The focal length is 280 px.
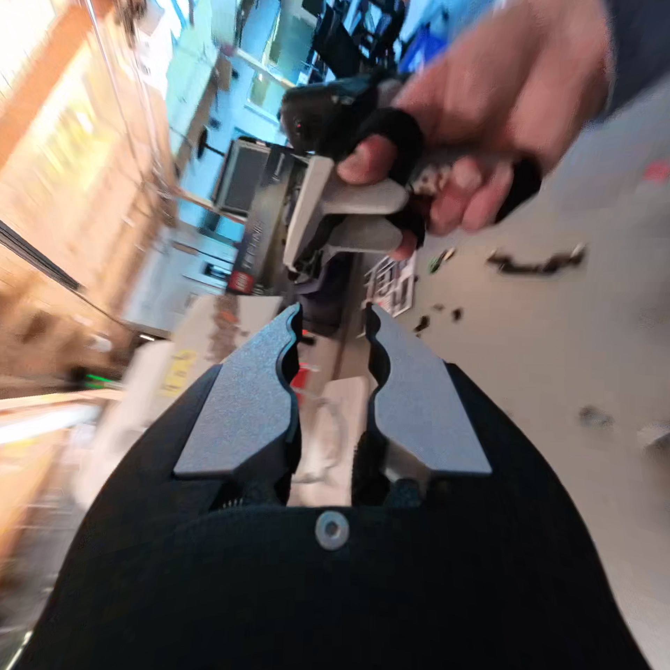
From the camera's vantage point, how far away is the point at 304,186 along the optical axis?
16.2 centimetres

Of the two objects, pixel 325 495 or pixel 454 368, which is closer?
pixel 454 368

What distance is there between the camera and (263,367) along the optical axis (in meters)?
0.092

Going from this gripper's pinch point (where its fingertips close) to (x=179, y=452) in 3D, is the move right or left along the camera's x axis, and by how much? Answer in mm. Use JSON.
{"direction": "left", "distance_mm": 37}

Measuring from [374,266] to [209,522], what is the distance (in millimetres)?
565

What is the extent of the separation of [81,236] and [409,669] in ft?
21.308

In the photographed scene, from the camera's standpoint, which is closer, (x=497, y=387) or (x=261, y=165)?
(x=497, y=387)

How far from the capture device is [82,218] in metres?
4.527

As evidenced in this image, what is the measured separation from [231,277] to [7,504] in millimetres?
6972

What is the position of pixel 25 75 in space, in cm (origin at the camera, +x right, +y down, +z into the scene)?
(-310.8, -260.7, 282.1)

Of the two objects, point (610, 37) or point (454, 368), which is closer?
point (454, 368)

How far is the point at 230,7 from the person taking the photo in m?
4.947

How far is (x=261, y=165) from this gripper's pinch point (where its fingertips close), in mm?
877

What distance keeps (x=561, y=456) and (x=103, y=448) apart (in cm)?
65.3

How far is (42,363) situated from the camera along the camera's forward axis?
447.9cm

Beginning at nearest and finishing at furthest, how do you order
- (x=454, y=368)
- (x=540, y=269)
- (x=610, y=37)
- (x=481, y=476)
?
1. (x=481, y=476)
2. (x=454, y=368)
3. (x=610, y=37)
4. (x=540, y=269)

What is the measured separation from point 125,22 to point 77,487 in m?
5.010

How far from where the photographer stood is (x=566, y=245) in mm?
245

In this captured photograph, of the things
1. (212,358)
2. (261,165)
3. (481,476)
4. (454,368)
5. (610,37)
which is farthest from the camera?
(261,165)

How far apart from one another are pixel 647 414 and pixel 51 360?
6.600m

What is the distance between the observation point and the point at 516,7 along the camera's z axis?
136mm

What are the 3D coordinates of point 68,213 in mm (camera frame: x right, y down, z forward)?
(-3660, -1675, 3862)

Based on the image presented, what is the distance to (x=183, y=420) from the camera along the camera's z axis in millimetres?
74

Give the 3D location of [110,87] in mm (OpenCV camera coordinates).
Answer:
(-3320, -3671, 4162)

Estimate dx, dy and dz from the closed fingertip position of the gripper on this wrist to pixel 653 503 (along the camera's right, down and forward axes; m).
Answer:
(0.181, 0.111, 0.008)

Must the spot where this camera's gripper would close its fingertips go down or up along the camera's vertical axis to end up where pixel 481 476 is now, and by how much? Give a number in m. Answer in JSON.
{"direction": "down", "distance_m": 0.046}

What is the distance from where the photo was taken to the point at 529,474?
0.062 meters
